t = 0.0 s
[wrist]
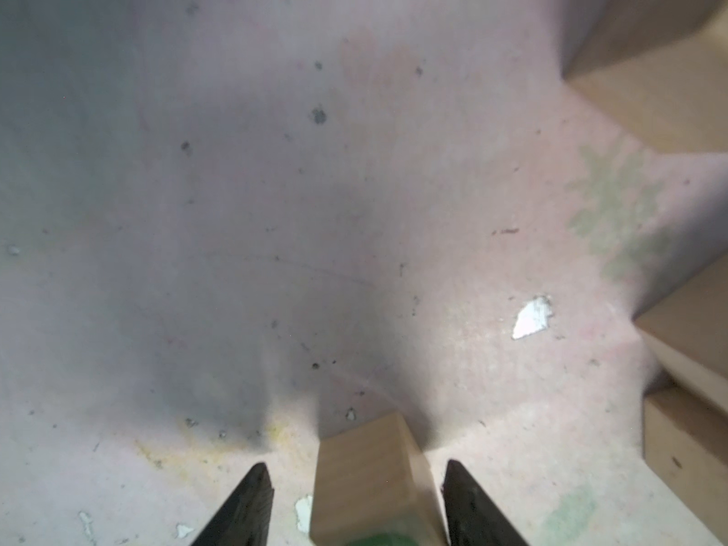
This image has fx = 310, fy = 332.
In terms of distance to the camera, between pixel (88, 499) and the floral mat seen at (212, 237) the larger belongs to pixel (88, 499).
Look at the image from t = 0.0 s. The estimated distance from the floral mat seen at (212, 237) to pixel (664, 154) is 10.2 centimeters.
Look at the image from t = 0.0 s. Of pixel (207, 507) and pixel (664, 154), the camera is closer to pixel (664, 154).
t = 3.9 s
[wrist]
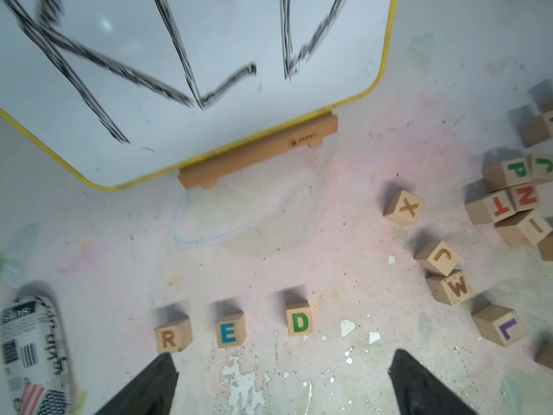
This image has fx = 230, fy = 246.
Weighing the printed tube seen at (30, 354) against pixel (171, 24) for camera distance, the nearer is pixel (171, 24).
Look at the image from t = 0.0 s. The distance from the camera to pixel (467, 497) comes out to 7.3 centimeters.
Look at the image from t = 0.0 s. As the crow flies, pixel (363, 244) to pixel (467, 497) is 6.4 centimeters.
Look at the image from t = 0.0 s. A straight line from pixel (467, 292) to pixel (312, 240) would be 4.2 centimeters long.
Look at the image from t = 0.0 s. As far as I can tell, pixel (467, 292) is 8.0 centimeters from the camera.
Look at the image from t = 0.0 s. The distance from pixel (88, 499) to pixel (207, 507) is 4.4 centimeters.
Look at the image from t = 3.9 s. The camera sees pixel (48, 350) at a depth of 27.9 centimeters.
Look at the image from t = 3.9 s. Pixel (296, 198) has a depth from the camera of 31.1 centimeters.
